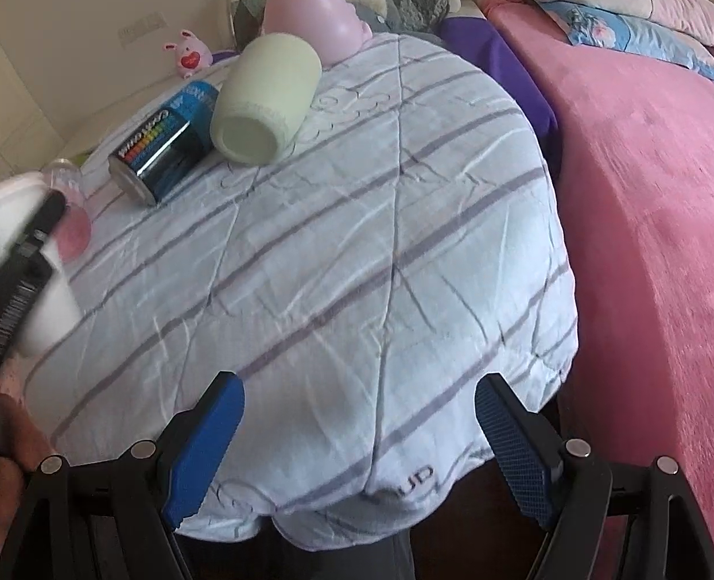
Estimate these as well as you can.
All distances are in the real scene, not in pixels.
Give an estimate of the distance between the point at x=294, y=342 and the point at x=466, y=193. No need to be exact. 128 mm.
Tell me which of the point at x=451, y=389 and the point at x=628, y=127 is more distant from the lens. The point at x=628, y=127.
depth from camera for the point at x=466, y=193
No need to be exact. 197 mm.
